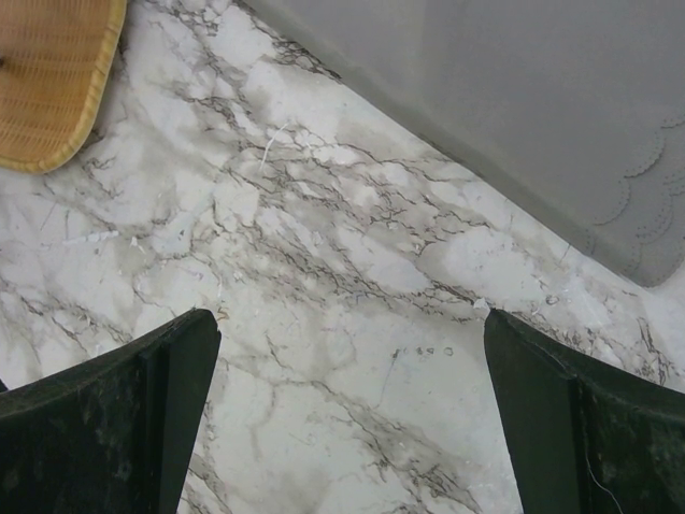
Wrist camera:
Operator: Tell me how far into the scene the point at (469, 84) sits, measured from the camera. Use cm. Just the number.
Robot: 29.8
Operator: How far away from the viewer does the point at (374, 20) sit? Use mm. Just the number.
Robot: 323
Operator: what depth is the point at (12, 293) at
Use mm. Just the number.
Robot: 426
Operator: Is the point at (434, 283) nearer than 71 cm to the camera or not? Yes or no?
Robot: yes
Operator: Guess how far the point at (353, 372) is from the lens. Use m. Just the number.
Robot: 0.320
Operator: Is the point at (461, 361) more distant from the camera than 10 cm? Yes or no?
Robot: yes
